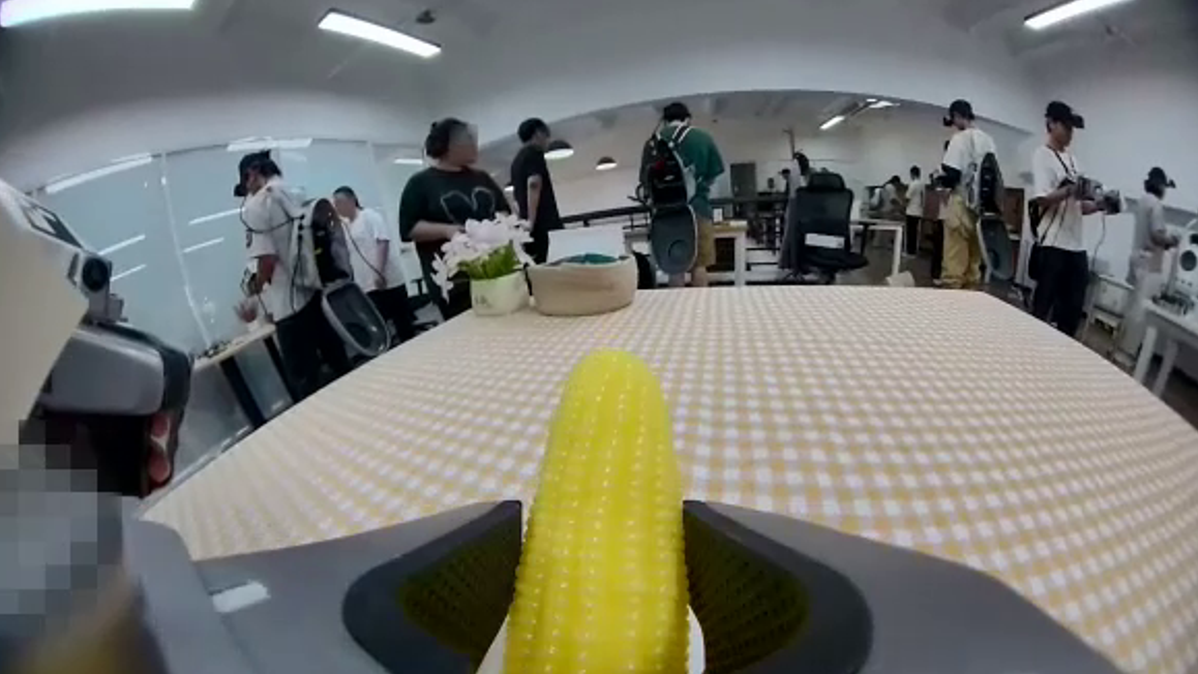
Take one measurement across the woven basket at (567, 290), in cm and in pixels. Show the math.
Real size ≈ 18.8 cm
Edge pixels: (532, 293), (637, 283)
Apparent size = √((637 - 532)² + (293 - 283)²) = 105 px
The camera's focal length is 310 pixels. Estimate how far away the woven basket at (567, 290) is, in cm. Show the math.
Distance = focal length × real size / apparent size = 310 × 18.8 / 105 = 55.5 cm
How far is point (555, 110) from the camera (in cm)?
294.8
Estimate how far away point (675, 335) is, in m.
0.398
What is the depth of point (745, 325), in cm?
40.4
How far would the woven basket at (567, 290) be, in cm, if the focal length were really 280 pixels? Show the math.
Distance = focal length × real size / apparent size = 280 × 18.8 / 105 = 50.1 cm
